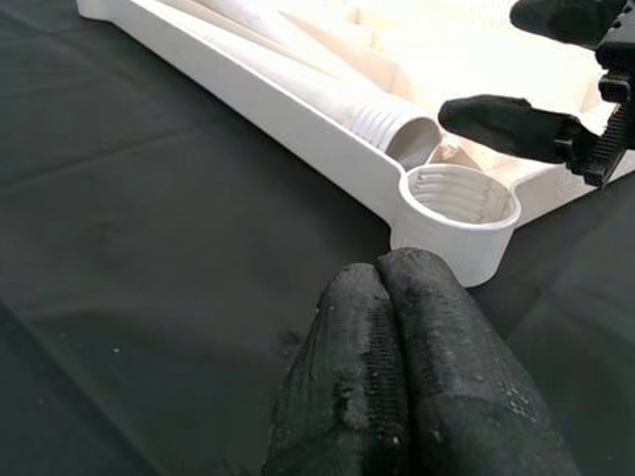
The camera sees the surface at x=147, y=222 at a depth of 28 centimetres.
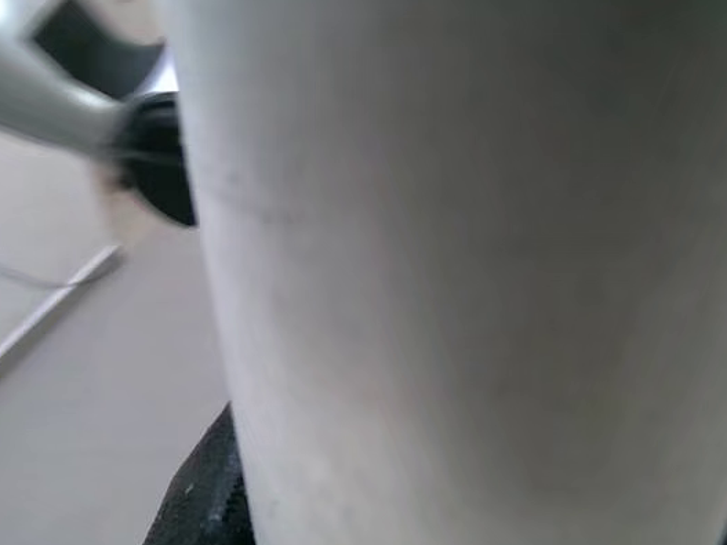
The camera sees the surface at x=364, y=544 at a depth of 6 centimetres.
